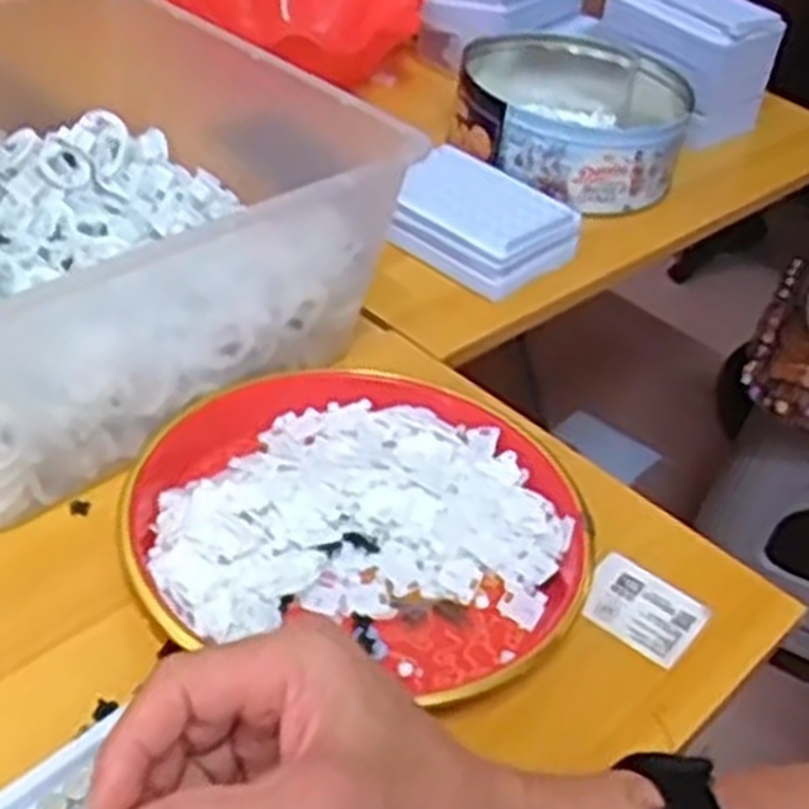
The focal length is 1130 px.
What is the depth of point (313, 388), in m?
0.561
